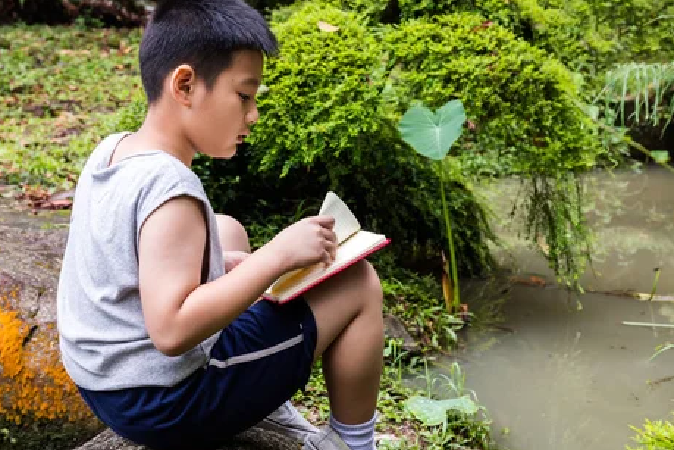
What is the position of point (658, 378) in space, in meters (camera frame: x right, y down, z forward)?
(1.23, 0.59, 3.48)

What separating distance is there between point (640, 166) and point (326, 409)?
14.4ft

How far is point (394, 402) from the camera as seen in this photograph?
10.6ft

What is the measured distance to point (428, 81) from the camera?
3.93 meters

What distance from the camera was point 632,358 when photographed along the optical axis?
12.0ft

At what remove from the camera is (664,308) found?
4.17 metres

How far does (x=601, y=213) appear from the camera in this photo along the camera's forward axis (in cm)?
568

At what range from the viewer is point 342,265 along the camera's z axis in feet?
6.34

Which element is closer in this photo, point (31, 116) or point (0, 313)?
point (0, 313)

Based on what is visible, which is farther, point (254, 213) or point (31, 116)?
point (31, 116)

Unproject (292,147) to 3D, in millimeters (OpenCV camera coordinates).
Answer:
(-186, -325, 3905)

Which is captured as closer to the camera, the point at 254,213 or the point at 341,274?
the point at 341,274

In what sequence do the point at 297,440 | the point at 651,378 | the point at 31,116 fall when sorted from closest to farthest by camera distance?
the point at 297,440
the point at 651,378
the point at 31,116

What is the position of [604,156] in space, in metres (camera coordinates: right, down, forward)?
(1.91, -0.49, 6.56)

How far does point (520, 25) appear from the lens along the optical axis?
4.20 metres

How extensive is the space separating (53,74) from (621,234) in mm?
5065

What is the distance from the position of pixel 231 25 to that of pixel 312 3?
2.59 metres

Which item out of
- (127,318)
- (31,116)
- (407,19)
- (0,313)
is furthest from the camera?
(31,116)

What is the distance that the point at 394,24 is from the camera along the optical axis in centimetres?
431

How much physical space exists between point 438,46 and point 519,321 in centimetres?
126

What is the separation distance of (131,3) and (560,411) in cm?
826

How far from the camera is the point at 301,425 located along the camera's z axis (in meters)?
2.29

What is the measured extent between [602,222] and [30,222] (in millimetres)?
3252
